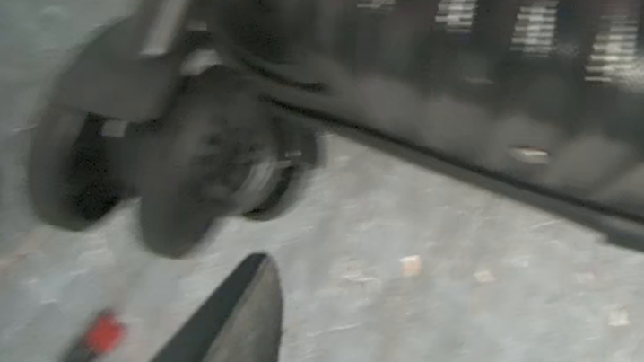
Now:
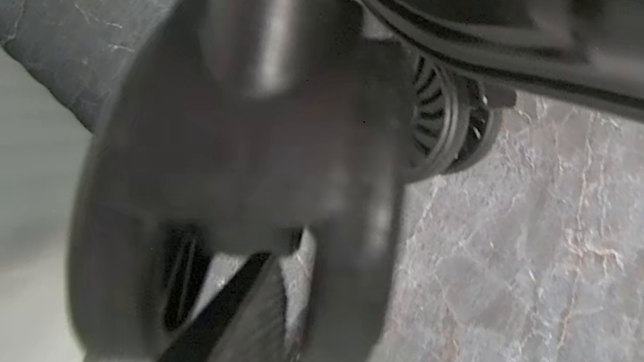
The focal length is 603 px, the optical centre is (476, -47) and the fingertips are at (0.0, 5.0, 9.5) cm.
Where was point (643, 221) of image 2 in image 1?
[399, 257]
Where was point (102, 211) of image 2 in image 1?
[57, 103]
